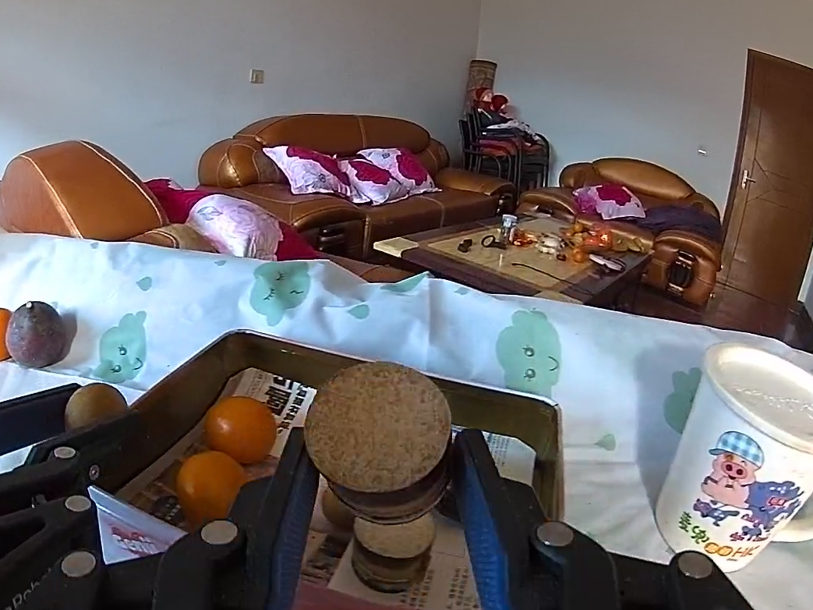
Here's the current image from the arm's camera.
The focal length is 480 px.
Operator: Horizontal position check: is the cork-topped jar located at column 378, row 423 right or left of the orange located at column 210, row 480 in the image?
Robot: right
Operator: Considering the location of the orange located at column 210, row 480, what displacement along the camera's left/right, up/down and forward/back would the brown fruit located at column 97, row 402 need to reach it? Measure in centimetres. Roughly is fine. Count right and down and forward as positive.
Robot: [3, 4, 4]
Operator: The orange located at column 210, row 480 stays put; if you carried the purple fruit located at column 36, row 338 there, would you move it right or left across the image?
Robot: right
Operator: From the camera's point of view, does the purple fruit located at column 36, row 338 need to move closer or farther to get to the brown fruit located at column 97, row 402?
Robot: closer
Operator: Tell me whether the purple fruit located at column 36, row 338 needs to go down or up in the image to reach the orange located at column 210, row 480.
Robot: down
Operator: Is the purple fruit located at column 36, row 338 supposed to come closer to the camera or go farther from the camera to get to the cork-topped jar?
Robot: closer
